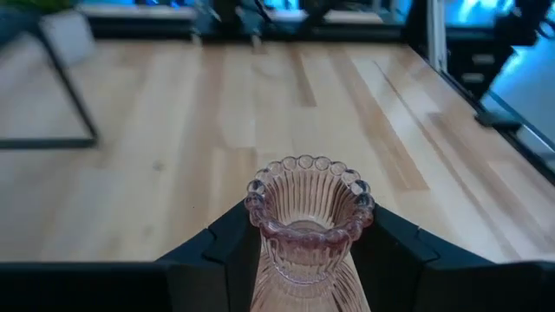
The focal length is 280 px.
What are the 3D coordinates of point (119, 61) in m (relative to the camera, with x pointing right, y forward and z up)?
(-0.268, 0.465, 0.162)

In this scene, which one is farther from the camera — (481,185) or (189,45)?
(189,45)

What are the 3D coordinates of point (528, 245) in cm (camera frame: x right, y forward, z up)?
(22.8, 25.5, -8.0)

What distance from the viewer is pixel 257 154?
32.2 centimetres

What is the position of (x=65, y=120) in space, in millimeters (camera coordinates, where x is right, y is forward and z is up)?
(-267, 346, 48)

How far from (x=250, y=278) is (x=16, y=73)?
53.9 centimetres

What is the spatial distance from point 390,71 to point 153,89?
1.301 feet

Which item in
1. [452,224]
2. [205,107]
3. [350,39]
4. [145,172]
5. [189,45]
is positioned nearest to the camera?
[452,224]

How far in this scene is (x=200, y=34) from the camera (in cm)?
52.5

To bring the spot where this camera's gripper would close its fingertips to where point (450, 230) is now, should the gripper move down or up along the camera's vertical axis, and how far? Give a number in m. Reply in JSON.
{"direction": "down", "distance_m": 0.049}

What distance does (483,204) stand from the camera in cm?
28.8

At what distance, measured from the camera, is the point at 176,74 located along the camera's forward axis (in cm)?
44.8

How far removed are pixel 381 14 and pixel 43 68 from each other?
0.682 m

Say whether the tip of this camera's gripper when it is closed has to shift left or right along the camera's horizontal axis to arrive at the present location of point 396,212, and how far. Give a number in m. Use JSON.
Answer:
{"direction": "right", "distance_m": 0.105}

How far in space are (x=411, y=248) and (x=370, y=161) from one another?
27.4cm

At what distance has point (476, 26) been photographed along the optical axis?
24.03 inches

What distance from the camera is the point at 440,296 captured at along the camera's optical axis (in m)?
0.052

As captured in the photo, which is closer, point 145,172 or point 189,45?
point 145,172

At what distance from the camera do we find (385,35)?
0.581 m

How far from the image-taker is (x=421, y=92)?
453mm

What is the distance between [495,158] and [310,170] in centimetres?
35.1

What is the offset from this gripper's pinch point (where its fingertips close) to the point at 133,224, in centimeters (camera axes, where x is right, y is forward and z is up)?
(-13.9, 13.8, -3.9)

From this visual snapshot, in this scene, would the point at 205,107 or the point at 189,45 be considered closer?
the point at 205,107

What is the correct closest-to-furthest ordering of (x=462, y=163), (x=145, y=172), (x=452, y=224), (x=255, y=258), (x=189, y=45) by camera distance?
(x=255, y=258) → (x=452, y=224) → (x=145, y=172) → (x=462, y=163) → (x=189, y=45)

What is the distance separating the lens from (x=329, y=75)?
0.475 metres

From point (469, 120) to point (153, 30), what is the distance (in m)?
0.559

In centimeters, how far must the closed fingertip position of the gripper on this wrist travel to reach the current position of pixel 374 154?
24.8
